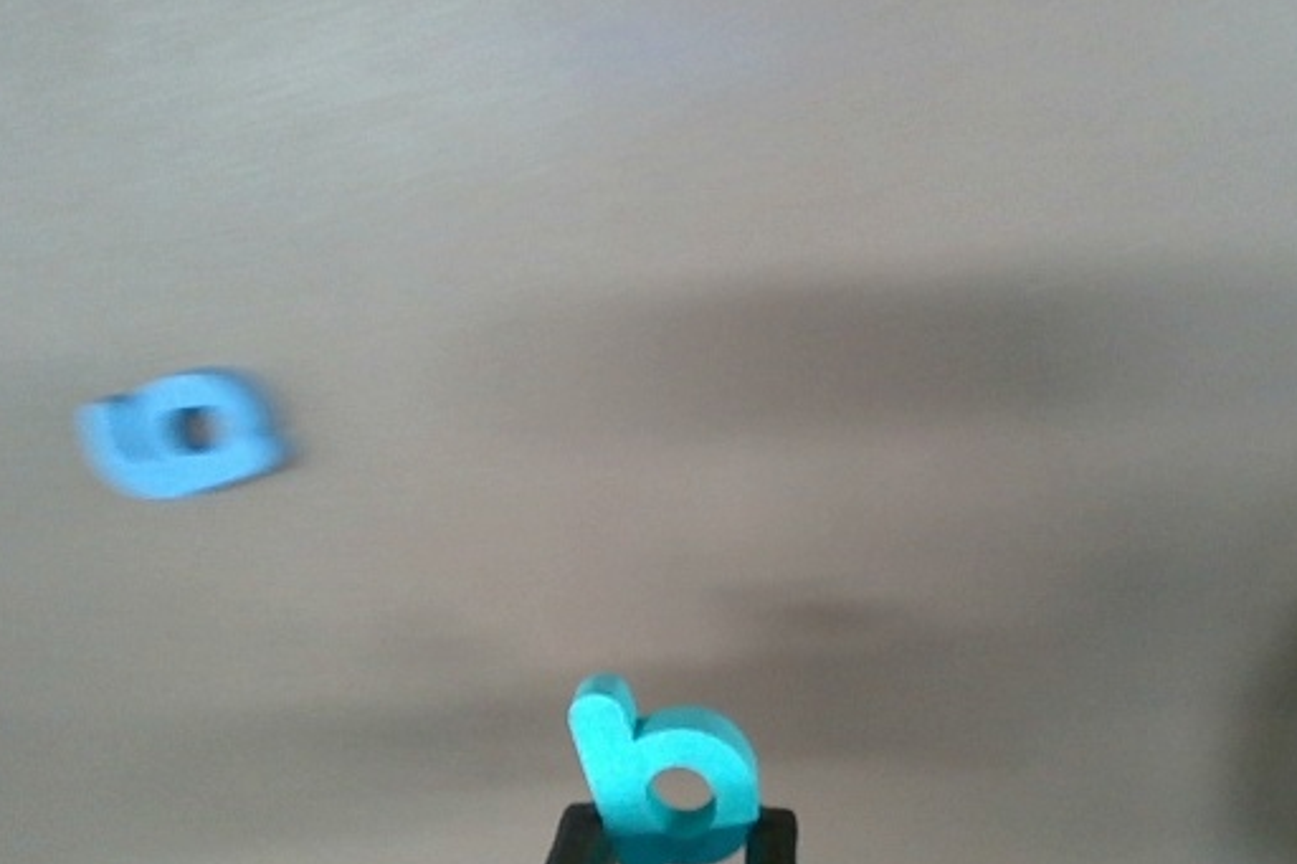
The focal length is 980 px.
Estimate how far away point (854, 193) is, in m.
0.200
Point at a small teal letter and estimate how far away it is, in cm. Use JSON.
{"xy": [626, 748], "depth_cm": 14.3}
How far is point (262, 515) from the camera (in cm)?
21.3
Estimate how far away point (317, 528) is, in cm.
21.5
